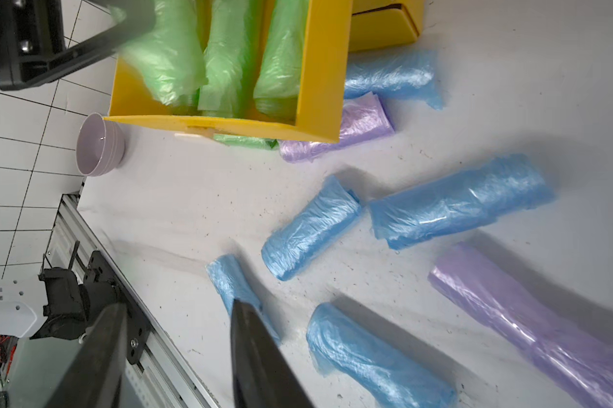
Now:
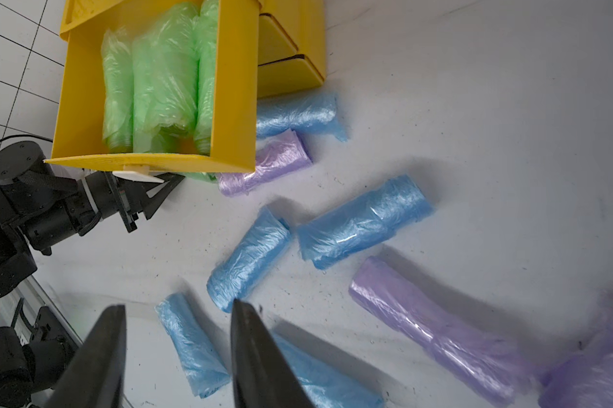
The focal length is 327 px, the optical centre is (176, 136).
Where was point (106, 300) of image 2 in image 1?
[154, 253]
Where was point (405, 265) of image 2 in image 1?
[503, 256]
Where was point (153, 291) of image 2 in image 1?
[203, 250]
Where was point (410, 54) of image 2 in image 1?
[543, 4]
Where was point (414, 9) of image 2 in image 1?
out of view
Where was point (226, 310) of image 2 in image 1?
[282, 278]
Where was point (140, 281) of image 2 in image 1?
[189, 238]
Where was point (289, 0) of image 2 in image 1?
out of view
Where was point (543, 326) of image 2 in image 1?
out of view
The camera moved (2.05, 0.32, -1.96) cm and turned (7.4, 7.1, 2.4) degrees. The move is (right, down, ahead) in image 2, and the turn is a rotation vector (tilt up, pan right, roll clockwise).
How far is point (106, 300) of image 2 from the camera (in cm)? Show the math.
Match in image 1: (154, 253)
Lens distortion: small, but non-square pixels can throw off triangulation
Depth by eye ≈ 50.8 cm
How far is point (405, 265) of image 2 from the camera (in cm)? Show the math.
Match in image 1: (503, 256)
Lens distortion: small, but non-square pixels can throw off triangulation
Depth by eye ≈ 28.1 cm
